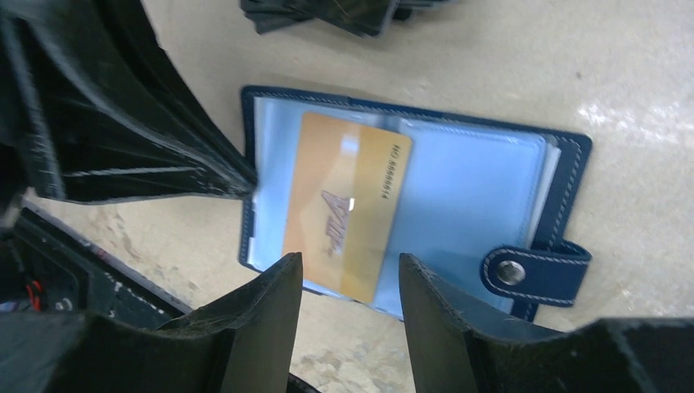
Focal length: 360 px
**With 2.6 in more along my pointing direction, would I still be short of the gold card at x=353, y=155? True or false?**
False.

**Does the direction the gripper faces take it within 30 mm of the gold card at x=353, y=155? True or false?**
True.

